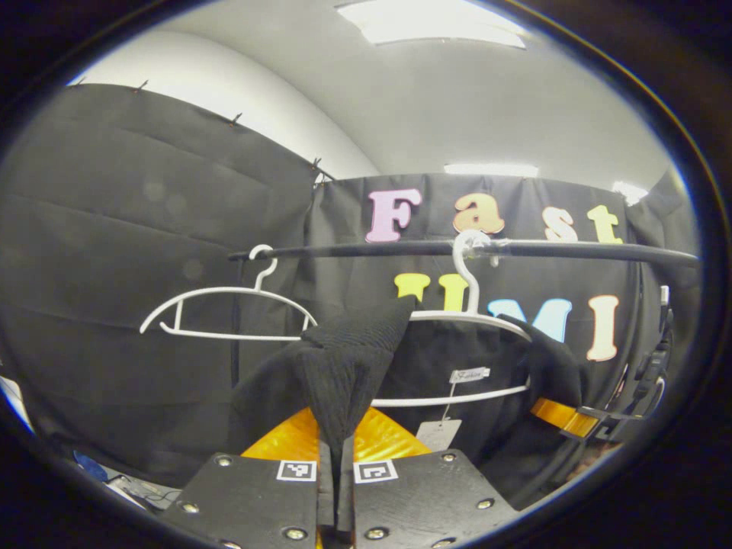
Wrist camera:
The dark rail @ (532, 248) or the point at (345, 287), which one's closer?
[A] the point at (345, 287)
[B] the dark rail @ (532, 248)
B
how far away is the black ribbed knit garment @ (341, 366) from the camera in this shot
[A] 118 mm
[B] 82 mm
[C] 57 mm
A
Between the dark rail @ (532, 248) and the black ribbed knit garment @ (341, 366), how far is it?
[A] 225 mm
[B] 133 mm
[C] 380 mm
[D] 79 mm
A
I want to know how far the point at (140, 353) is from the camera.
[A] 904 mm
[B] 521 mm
B
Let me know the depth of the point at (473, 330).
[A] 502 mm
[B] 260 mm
B
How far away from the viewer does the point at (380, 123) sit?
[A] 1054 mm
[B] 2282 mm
B
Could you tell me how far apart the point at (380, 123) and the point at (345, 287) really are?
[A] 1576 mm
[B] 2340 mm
B
